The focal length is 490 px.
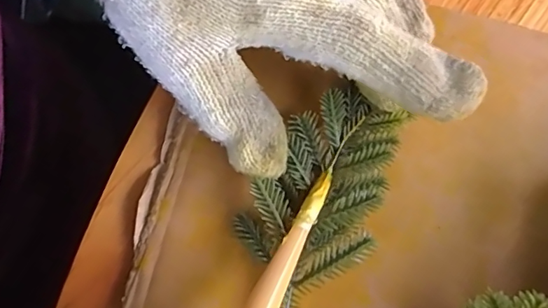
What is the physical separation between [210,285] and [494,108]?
0.491 ft

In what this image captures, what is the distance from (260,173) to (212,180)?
0.081 feet

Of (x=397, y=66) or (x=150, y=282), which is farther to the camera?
(x=150, y=282)

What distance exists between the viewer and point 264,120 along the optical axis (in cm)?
19.3

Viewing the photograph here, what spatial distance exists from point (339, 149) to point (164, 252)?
8.6 cm

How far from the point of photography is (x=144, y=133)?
22.0 centimetres

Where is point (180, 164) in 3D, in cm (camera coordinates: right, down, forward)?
(-4.1, 0.4, 21.2)

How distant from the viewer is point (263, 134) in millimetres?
193

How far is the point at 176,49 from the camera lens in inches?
7.01

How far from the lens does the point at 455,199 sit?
0.217 meters

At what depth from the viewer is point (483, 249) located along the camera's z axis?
0.692ft

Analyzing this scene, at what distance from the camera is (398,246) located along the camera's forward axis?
0.209 metres

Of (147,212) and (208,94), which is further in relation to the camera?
(147,212)

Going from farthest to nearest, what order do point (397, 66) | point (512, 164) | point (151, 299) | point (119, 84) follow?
point (119, 84), point (512, 164), point (151, 299), point (397, 66)

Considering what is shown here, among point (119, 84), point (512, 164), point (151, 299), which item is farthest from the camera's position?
point (119, 84)

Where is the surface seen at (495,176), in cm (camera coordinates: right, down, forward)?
(9.8, 0.9, 22.2)

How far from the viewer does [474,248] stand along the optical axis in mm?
211

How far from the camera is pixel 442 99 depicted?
0.596 feet

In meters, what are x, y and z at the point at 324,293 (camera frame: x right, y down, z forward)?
(0.020, 0.055, 0.198)

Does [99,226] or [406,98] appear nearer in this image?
[406,98]

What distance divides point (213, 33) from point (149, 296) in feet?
0.347

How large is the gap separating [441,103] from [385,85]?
0.022 meters

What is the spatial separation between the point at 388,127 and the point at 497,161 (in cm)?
5.5
